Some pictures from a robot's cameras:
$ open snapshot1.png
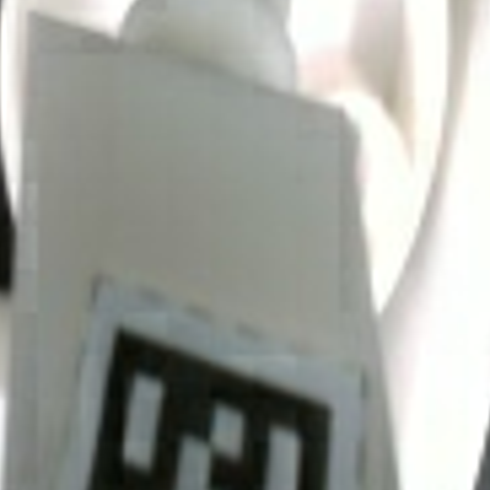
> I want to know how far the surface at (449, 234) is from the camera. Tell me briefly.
The depth is 0.213 m.
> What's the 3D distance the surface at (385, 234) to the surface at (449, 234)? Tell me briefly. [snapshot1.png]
About 0.015 m, straight-line.
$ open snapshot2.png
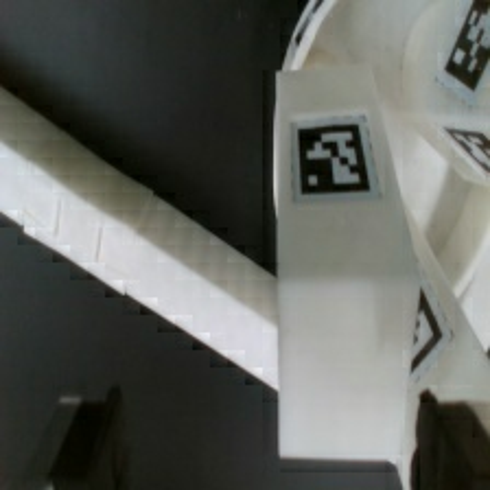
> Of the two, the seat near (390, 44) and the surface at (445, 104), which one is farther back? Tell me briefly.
That would be the seat near (390, 44).
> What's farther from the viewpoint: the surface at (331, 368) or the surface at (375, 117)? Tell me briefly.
That would be the surface at (375, 117).
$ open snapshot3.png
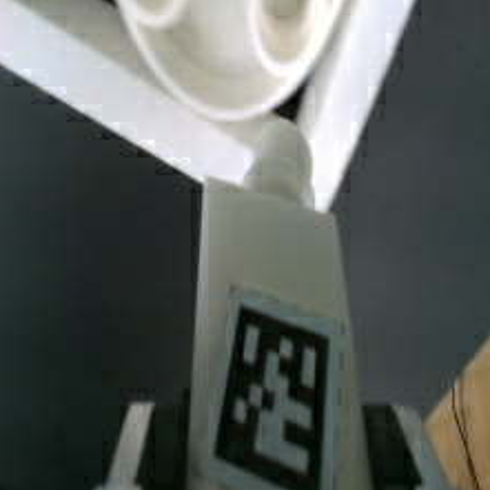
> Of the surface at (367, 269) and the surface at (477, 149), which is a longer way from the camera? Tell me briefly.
The surface at (367, 269) is the more distant one.
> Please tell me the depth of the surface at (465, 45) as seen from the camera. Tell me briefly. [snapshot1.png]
That's 0.205 m.
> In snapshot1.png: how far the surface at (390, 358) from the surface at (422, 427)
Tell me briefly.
I get 0.012 m.
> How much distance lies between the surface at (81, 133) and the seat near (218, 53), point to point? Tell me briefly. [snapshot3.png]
The distance is about 0.090 m.
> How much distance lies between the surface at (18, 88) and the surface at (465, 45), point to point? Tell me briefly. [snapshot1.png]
Just about 0.104 m.
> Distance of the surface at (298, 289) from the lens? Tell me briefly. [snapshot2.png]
0.090 m or so.
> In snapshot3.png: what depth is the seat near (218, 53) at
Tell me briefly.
Around 0.175 m.
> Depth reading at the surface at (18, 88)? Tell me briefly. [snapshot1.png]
The surface at (18, 88) sits about 0.191 m away.
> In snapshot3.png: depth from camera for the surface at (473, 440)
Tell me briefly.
The depth is 1.476 m.
